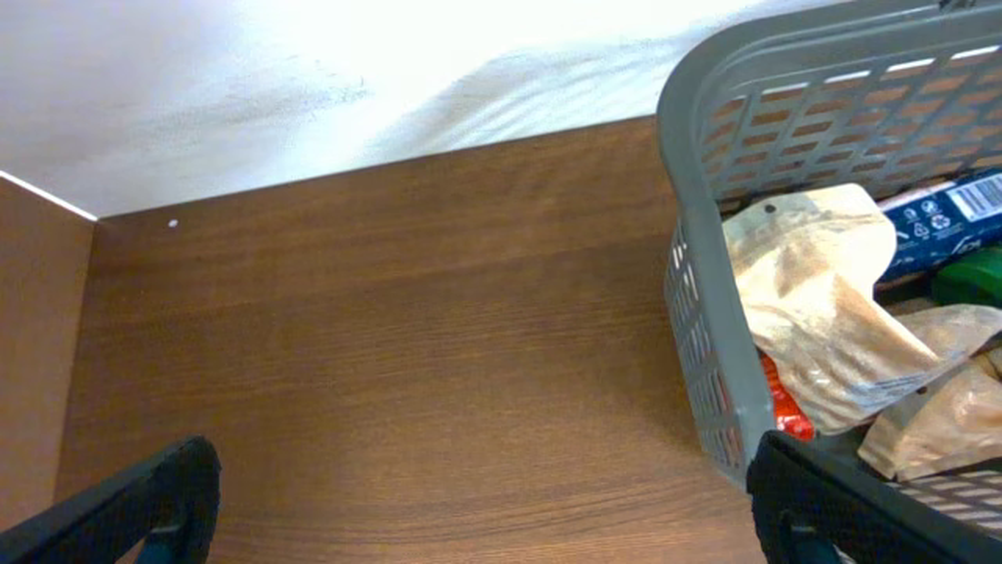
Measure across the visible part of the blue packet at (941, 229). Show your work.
Actual size: about 6.0 cm
Edges: (929, 188), (950, 259)
Size in pixels = sqrt((950 - 929)^2 + (259 - 188)^2) = 74 px
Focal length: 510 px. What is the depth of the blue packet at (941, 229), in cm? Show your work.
Distance = focal length * actual size / size in pixels = 510 * 6.0 / 74 = 41.4 cm
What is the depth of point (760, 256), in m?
0.370
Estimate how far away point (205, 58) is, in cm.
43.2
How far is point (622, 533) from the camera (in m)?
0.457
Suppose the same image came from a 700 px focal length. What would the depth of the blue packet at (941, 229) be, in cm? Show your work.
Distance = focal length * actual size / size in pixels = 700 * 6.0 / 74 = 56.8 cm
